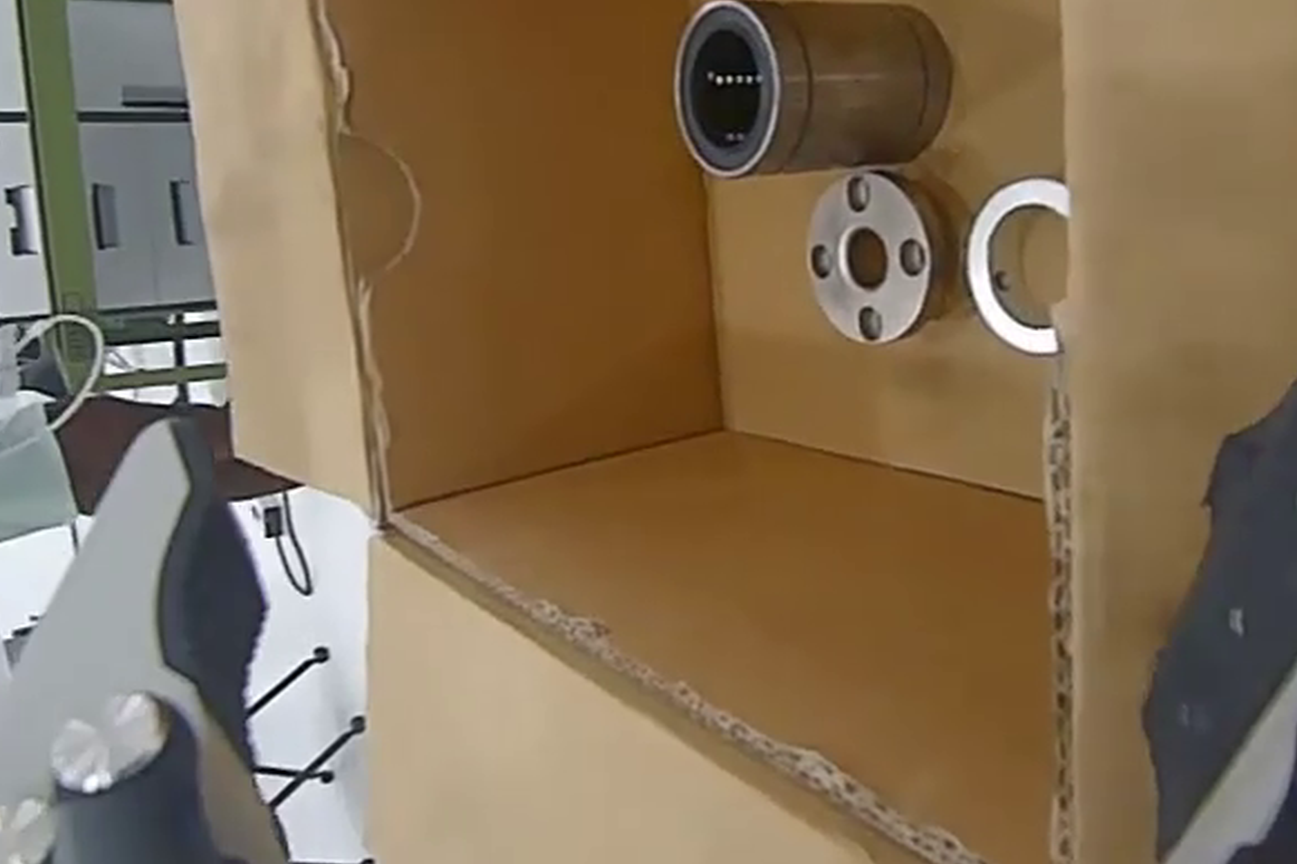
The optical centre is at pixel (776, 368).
Estimate the camera-relative 3D coordinates of the dark metal cylinder. Units: centimetres. Axes: x right, y down, z forward. Answer: (1.2, -8.0, 29.5)
What is the 3D position of the metal flanged bearing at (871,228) relative to the camera, given as x, y, z in centimetres with axes x right, y down, z forward? Answer: (4.4, -4.9, 35.1)
Provide the 3D position vector of the round metal flange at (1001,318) in the camera's frame, axes x right, y down, z forward, in centimetres. Answer: (7.8, -1.8, 31.7)
